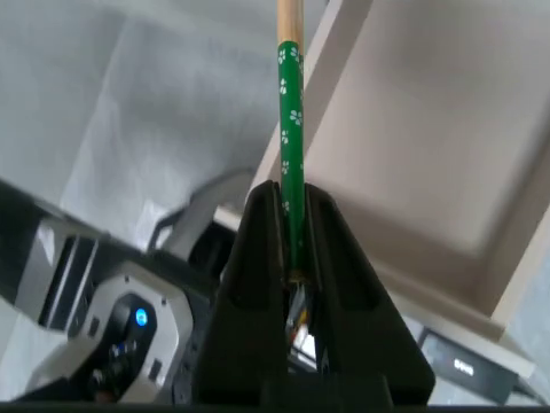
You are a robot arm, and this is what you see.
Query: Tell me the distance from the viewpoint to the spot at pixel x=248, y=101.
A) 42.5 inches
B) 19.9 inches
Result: A) 42.5 inches
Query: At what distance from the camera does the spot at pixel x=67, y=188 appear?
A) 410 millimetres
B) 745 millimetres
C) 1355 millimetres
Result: C) 1355 millimetres
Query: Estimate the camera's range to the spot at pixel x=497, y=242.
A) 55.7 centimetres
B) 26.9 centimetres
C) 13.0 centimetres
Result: A) 55.7 centimetres
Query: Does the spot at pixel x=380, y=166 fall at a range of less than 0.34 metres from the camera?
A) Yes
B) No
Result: B) No
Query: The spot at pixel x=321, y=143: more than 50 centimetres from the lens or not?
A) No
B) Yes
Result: B) Yes
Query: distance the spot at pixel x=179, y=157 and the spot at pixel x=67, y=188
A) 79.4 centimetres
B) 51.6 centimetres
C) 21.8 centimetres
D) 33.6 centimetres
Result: B) 51.6 centimetres
